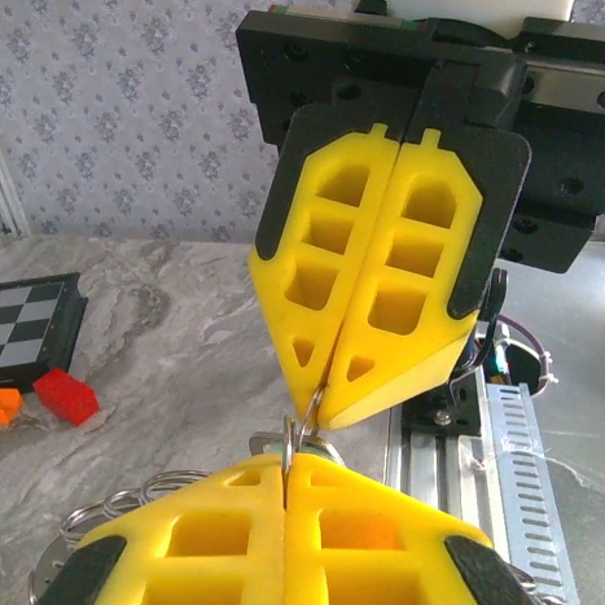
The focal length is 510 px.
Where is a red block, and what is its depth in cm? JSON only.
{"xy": [69, 398], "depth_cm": 49.1}
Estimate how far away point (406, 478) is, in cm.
42.0
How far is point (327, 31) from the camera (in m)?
0.125
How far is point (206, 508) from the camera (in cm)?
7.1
